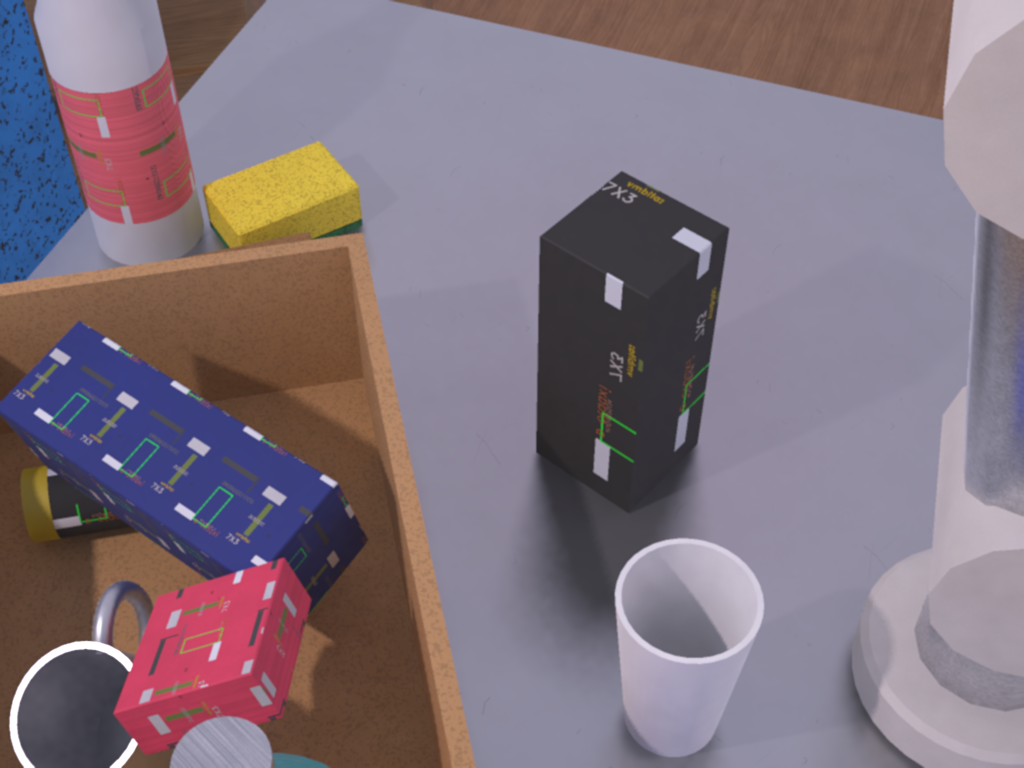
In this photo, of the cup at pixel column 685, row 621 and the surface at column 253, row 702, the more distant one is the cup at pixel column 685, row 621.
Between the surface at column 361, row 353 and the surface at column 96, row 463, the one that comes first in depth is the surface at column 96, row 463.
From the lens, the surface at column 443, row 747 is about 67.9 cm away.
Between the box at pixel column 180, row 466 and the cup at pixel column 685, row 621, the distance is 27.7 cm.
The estimated depth of the box at pixel column 180, row 466 from the camera is 74.7 cm.
The surface at column 43, row 751 sits 69.4 cm from the camera.
In camera coordinates, the surface at column 647, row 387 has a depth of 79.7 cm.
